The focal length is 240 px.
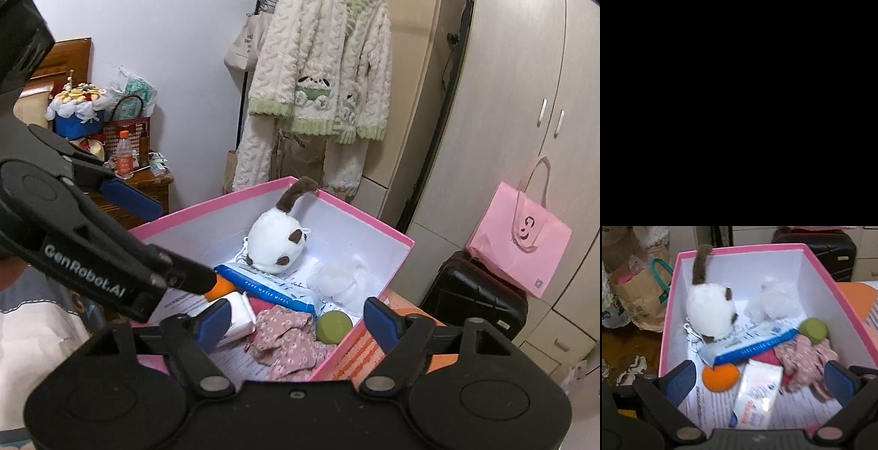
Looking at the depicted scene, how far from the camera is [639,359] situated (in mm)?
1115

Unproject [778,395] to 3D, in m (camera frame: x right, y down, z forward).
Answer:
(0.047, 0.073, 0.297)

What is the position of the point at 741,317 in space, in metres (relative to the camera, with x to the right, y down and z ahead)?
(0.003, -0.034, 0.397)

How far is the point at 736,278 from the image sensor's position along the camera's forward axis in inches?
15.18

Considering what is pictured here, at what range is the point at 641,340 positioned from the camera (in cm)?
124.2

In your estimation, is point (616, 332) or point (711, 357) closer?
point (711, 357)

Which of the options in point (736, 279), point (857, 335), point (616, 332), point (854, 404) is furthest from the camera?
point (616, 332)

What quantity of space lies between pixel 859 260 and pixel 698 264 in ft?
3.804

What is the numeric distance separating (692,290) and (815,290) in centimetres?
17.9

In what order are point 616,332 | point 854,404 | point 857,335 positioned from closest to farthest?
point 854,404 < point 857,335 < point 616,332

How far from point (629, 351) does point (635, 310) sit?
0.307 metres

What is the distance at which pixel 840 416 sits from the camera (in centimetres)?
6.7

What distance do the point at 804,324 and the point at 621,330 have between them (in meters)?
1.265

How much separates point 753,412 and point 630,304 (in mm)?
894

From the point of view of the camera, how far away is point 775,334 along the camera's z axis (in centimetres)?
30.3

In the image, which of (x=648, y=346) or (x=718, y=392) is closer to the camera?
(x=718, y=392)

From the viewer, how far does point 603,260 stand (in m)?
1.129

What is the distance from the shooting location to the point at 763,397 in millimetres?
257

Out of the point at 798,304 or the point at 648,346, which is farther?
the point at 648,346

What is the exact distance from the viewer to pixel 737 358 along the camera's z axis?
283 mm

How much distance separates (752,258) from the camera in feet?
1.191

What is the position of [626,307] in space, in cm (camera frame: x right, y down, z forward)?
(-50.8, -12.4, 98.7)

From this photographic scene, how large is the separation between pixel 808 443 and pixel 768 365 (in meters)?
0.217
